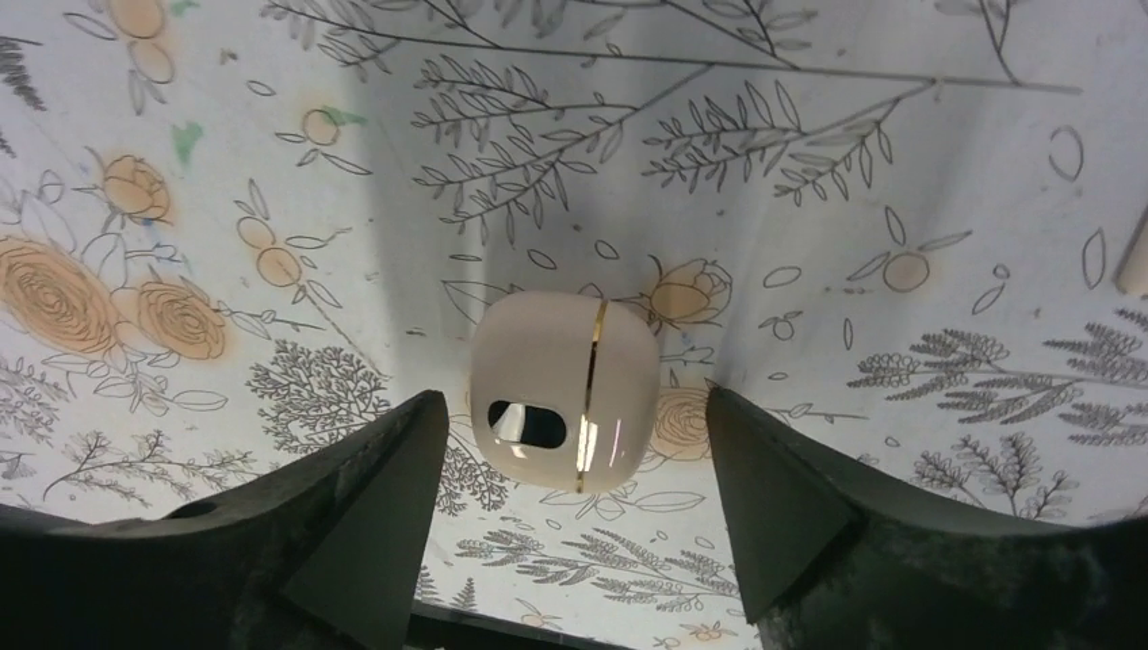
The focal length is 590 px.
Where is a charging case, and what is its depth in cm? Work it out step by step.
Position in the image: (563, 348)
Edges: (554, 488), (572, 294)
Apparent span = √((572 - 554)² + (488 - 294)²) = 195 px
True span ≈ 4.6 cm
Distance = focal length × true span / apparent span = 590 × 4.6 / 195 = 13.9 cm
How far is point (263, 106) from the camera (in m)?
0.13
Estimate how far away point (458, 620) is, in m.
0.23
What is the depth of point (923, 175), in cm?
11.4
